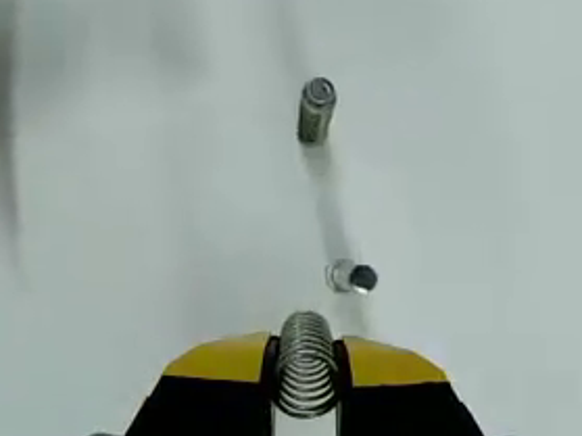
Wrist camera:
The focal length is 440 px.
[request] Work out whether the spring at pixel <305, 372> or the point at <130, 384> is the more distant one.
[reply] The farther one is the point at <130, 384>.
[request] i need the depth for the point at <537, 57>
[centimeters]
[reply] 24.3 cm, roughly.
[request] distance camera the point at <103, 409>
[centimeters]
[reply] Roughly 21.1 cm from the viewpoint.
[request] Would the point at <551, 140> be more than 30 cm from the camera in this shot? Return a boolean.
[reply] False
